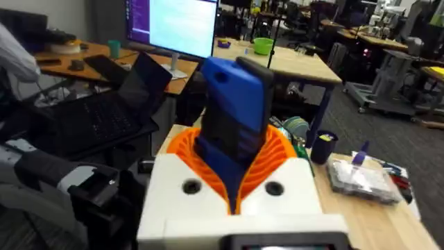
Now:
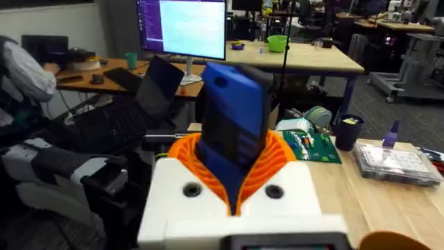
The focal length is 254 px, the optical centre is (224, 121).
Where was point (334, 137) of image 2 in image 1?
[309, 150]
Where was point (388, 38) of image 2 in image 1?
[365, 50]
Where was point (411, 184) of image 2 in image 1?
[374, 201]
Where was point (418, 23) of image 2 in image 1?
[394, 40]
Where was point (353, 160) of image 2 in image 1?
[325, 174]
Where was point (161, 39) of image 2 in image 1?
[148, 30]
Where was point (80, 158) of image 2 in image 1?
[67, 166]
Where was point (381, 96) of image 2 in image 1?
[354, 105]
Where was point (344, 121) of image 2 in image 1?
[320, 137]
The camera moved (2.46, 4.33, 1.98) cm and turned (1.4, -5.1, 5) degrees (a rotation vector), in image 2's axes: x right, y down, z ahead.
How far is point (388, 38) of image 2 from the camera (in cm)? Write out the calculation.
In image 1: (365, 50)
Lens distortion: small
With the camera's turn undone = (365, 50) rotated by (-1.4, 5.1, -5) degrees = (388, 39)
Shift in y = 39 - 38 = 1 px, too small to triangulate
Depth ~ 539.6 cm
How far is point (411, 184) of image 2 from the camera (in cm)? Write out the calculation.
In image 1: (374, 201)
Lens distortion: small
With the camera's turn undone = (374, 201) rotated by (-1.4, 5.1, -5) degrees = (415, 198)
Shift in y = 198 - 184 = 14 px
Pixels from centre = 198 - 121 = 77 px
Depth = (focal length * move down - pixels from centre * move ahead) / shift = (254 * 4.33 - 77 * 1.98) / 14 = (1099.82 - 152.46) / 14 = 947.36 / 14 = 67.7 cm
